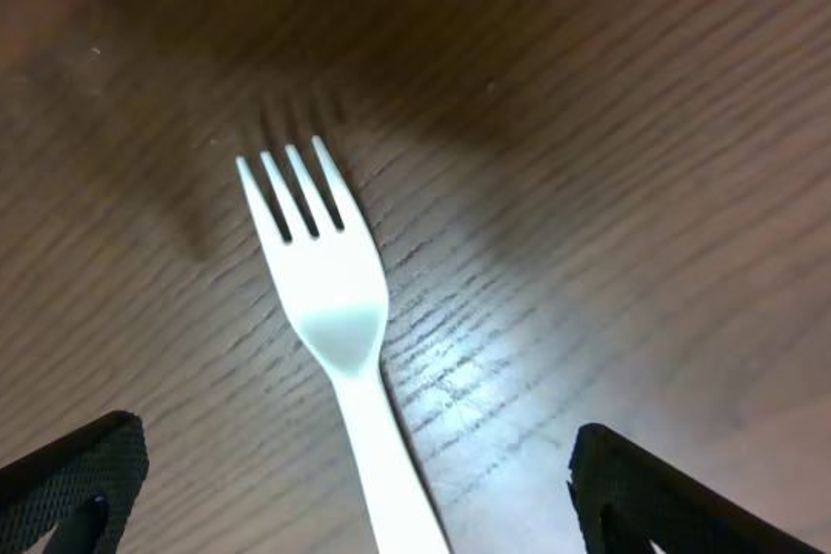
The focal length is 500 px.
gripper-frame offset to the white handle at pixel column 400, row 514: 0.014 m right / 0.057 m down / 0.035 m forward
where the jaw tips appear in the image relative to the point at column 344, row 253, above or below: Below
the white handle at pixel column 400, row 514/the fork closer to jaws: The fork
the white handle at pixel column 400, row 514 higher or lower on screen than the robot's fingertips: Lower
